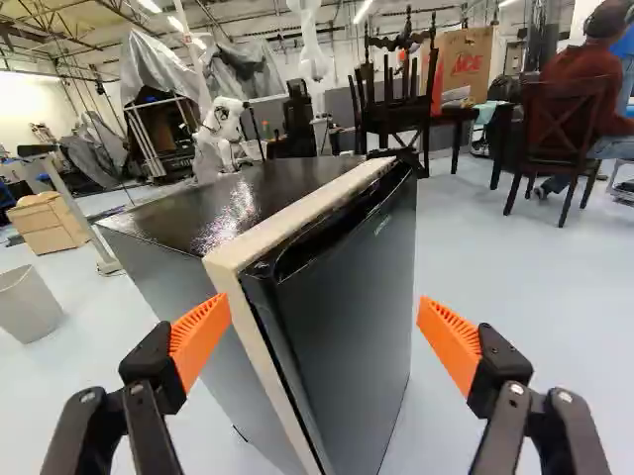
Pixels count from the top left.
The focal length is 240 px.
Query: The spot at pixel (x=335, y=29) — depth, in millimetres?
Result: About 6209 mm
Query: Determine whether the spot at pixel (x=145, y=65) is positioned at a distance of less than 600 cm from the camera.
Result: Yes
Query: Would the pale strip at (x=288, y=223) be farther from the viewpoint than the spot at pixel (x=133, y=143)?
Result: No
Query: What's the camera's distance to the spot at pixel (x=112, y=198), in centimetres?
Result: About 498.4 cm
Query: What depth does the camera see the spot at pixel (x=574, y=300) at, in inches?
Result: About 43.2 in
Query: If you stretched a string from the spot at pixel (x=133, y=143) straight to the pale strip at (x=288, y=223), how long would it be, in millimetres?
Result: About 6353 mm
